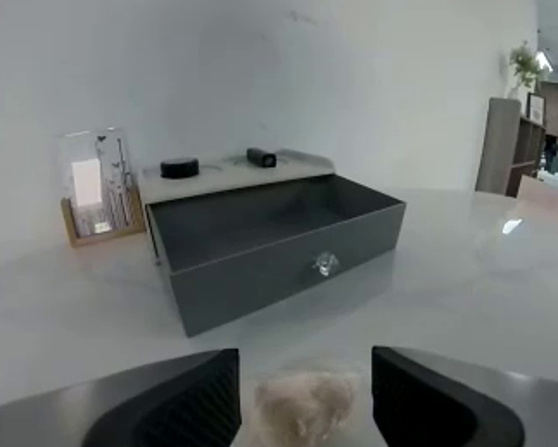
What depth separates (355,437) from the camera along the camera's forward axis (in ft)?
0.35

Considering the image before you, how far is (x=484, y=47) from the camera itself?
67.0cm

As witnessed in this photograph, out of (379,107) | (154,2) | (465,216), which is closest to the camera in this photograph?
(154,2)

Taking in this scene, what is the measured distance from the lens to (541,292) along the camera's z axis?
188mm

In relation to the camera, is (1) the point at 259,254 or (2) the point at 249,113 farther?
(2) the point at 249,113

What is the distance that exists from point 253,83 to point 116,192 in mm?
255

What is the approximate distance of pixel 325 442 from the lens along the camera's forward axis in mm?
105

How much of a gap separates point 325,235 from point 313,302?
56 millimetres

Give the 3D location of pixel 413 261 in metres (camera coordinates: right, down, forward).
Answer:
(0.145, 0.041, 0.258)

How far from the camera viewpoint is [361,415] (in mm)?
117

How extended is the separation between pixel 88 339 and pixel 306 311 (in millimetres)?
172

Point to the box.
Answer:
[273,240]

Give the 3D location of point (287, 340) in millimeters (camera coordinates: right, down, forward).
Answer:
(5, 82, 173)

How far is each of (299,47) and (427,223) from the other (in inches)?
14.05

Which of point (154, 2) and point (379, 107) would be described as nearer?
point (154, 2)

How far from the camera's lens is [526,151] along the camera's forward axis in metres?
0.91

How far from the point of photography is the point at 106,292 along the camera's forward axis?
22.4cm

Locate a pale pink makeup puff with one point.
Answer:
(306, 408)

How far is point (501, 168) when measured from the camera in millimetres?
821
